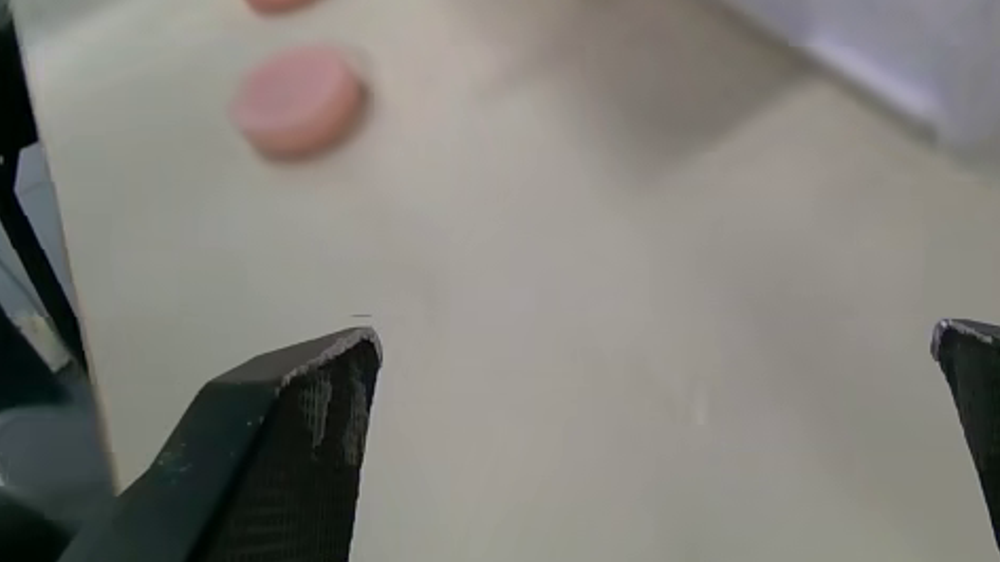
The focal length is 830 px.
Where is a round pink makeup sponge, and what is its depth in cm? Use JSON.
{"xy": [297, 104], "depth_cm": 33.2}
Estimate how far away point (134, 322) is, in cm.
30.0
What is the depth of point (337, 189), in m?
0.317
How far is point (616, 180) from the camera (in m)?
0.286
